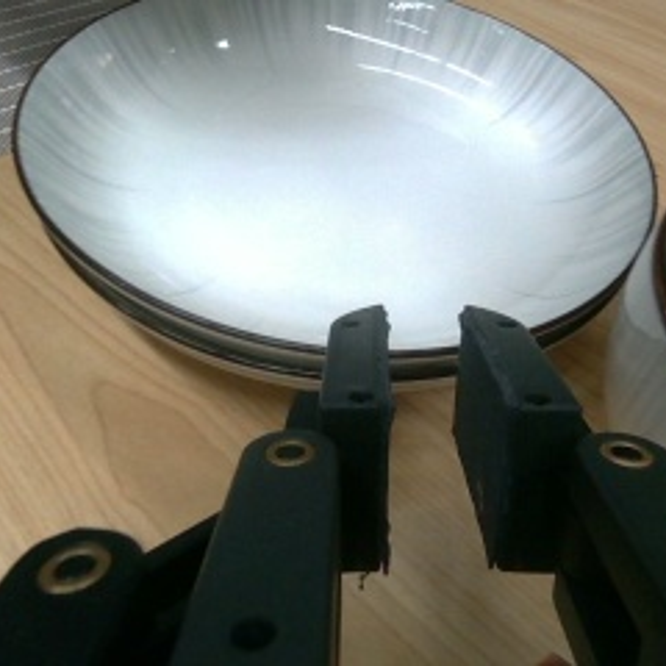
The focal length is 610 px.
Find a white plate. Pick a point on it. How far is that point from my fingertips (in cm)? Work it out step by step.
Where the fingertips would meet: at (410, 367), depth ≈ 11.2 cm
White plate: at (303, 159), depth ≈ 20.3 cm
Forward = object depth − fingertip depth = 20.3 − 11.2 = 9.1 cm
Right of the fingertips ≈ -2.9 cm
Down from the fingertips ≈ -6.5 cm
Total distance = √(forward² + right² + down²) = √(9.1² + (-2.9)² + (-6.5)²) = 11.6 cm
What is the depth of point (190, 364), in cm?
16.1
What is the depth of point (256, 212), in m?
0.185
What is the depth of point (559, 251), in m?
0.176
